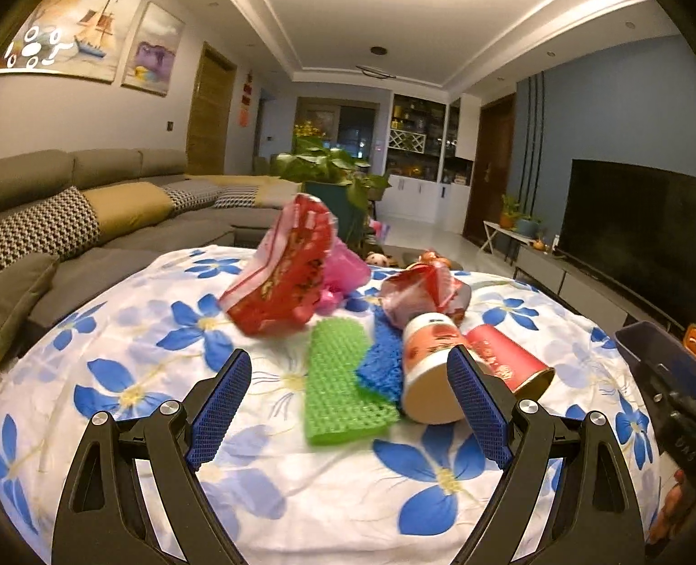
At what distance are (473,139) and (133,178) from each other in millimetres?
4626

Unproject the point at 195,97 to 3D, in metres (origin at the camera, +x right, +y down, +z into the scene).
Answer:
(-1.610, -1.942, 2.091)

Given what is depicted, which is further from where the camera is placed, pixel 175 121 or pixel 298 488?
pixel 175 121

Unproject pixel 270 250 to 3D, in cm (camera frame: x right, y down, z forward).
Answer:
(-8.6, -3.5, 29.8)

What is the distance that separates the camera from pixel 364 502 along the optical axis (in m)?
0.13

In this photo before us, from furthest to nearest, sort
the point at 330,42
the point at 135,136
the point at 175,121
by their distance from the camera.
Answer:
the point at 330,42 > the point at 175,121 > the point at 135,136

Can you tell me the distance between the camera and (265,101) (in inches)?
161.96

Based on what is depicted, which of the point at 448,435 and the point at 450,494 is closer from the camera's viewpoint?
the point at 450,494

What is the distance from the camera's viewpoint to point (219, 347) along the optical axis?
9.04 inches

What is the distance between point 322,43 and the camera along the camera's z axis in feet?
9.16

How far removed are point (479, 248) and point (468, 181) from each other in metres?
1.56

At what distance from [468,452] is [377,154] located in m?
5.12

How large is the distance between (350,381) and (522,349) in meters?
0.15

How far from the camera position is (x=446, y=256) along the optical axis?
2857 millimetres

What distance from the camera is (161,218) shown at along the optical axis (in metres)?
1.39

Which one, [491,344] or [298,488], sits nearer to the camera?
[298,488]

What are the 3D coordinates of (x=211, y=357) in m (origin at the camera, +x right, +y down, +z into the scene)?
(-0.120, 0.066, 0.217)

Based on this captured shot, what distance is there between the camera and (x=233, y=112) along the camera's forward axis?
2969 millimetres

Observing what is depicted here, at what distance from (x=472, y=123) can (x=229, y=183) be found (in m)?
3.89

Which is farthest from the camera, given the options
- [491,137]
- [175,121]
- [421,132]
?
[421,132]

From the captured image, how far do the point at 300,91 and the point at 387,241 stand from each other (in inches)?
137.95

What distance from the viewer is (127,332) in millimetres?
199

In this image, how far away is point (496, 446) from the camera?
62mm
